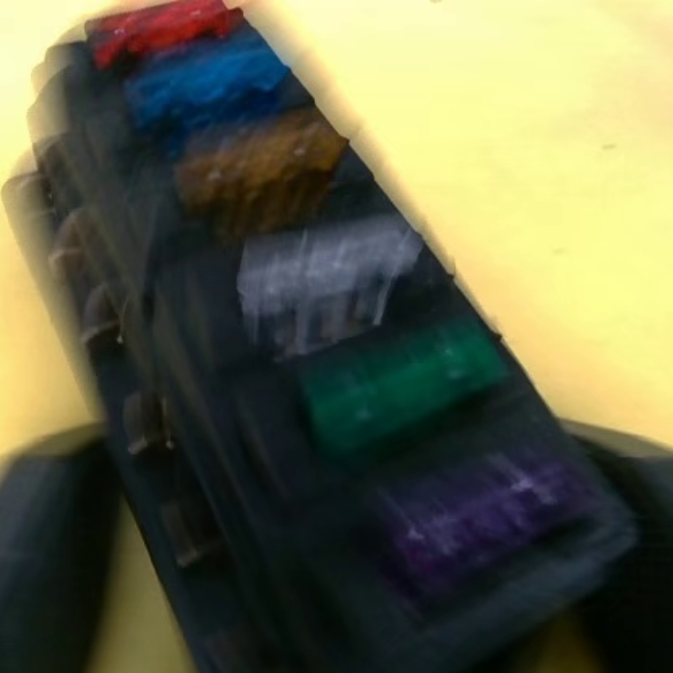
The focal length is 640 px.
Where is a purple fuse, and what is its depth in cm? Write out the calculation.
Pixel: (453, 522)
Endpoints: (388, 549), (587, 486)
Size in pixels = √((587 - 388)² + (549 - 486)²) = 209 px
Real size ≈ 2.2 cm
Distance from the camera = focal length × real size / size in pixels = 640 × 2.2 / 209 = 6.7 cm
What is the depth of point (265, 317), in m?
0.076
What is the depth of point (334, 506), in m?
0.068
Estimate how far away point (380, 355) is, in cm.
7.4
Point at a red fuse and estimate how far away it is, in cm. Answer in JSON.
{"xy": [120, 39], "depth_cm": 10.5}
